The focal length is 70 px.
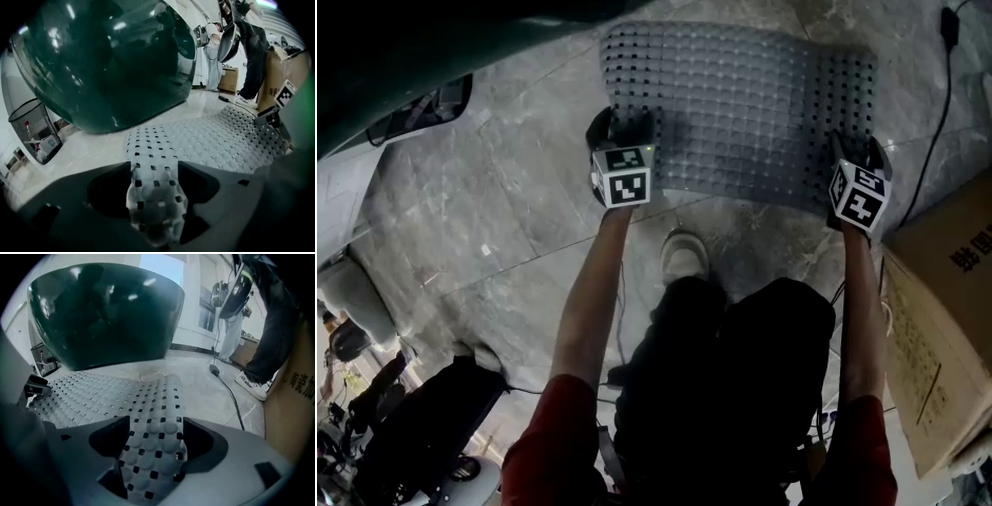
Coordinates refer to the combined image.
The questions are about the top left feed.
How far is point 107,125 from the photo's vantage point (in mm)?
249

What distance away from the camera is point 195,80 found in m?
1.367

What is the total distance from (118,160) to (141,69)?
0.905 ft

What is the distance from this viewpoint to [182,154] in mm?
127

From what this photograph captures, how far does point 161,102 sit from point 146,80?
132 millimetres

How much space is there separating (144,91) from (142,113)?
0.088m

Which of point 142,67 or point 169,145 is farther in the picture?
point 142,67

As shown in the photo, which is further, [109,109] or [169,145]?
[109,109]

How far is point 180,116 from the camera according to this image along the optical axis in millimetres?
343

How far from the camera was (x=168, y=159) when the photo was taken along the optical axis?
12.2cm

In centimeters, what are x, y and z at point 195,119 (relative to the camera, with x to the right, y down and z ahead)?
(11.8, -2.0, 21.5)

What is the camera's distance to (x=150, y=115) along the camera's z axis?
33.5cm

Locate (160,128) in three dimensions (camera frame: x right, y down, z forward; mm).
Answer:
(7, 6, 190)

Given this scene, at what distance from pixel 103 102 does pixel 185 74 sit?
0.452 m

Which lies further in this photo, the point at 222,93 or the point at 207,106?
the point at 222,93

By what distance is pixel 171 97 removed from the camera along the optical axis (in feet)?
1.262

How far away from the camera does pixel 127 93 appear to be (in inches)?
8.54
